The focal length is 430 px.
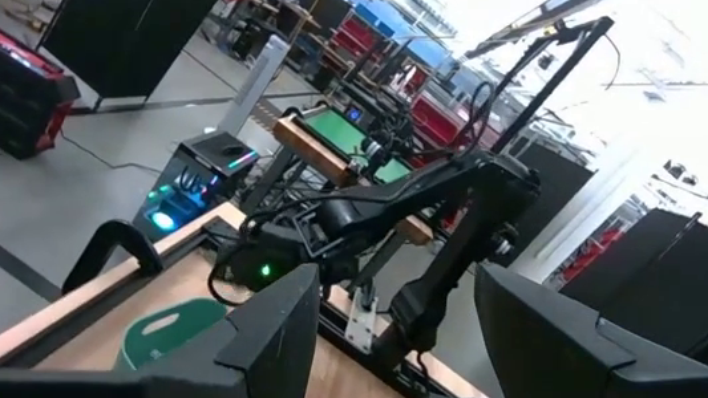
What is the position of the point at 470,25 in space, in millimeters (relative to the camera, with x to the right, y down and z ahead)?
(1268, -1876, 4653)

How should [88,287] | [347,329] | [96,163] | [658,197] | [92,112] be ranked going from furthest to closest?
[658,197]
[92,112]
[96,163]
[347,329]
[88,287]

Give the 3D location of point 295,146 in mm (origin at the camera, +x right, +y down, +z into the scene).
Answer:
(-229, -206, 1712)

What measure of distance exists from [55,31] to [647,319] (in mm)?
4128

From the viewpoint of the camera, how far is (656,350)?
62 mm

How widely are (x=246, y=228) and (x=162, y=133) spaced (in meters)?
2.820

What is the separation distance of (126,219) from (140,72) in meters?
1.292

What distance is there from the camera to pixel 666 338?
244.6 cm

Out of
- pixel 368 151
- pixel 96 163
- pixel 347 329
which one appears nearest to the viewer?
pixel 347 329

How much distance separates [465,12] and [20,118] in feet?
13.695

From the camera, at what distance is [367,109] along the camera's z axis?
3.011 metres

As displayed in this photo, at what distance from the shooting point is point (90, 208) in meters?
1.979

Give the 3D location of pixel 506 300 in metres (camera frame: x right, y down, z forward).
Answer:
(0.031, 0.021, 0.087)

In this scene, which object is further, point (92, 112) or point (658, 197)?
point (658, 197)

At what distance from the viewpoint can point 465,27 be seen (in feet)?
15.330

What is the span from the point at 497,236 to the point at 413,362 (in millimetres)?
298

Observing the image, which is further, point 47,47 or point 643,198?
point 643,198

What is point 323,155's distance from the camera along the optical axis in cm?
170.9

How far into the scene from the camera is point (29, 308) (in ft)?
4.661

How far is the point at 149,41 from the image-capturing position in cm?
276.7

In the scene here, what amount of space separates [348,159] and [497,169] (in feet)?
4.219

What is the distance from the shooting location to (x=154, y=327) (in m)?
0.445

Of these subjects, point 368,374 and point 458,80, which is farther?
point 458,80
